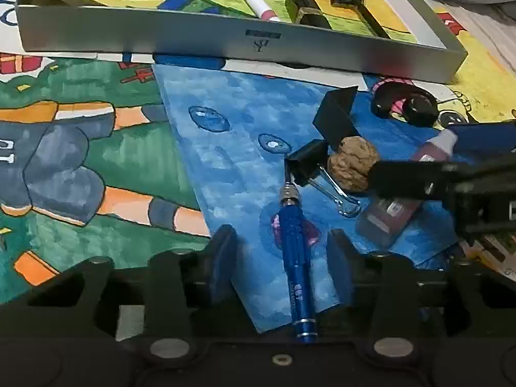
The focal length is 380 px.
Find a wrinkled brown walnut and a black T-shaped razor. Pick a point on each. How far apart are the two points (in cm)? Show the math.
Wrinkled brown walnut: at (351, 163), depth ≈ 20.1 cm
Black T-shaped razor: at (359, 11), depth ≈ 34.3 cm
Offset in the image plane ≈ 14.1 cm
Depth offset = 34.3 − 20.1 = 14.2 cm
Straight-line distance = √(offset in the image plane² + depth offset²) = √(14.1² + 14.2²) = 20.0 cm
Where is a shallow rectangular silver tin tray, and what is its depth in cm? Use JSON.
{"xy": [226, 41], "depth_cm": 24.2}
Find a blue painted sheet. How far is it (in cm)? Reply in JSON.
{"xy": [226, 152], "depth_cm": 20.3}
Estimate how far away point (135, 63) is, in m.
0.230
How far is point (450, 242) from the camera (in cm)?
19.8
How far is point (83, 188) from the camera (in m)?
0.163
